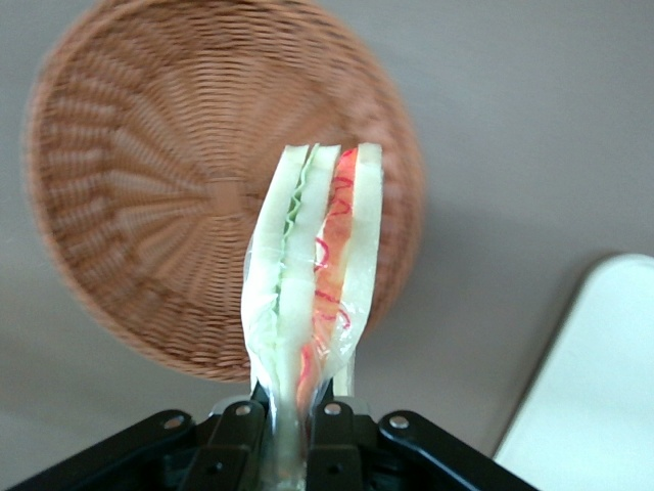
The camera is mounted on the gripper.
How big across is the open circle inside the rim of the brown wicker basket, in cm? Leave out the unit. 27.8
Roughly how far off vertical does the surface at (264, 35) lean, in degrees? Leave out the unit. 26
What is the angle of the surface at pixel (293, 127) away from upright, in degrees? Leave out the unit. 88
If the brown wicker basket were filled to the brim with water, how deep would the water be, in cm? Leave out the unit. 4.6
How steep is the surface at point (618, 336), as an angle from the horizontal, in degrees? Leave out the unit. 1
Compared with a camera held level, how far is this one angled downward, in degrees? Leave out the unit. 73
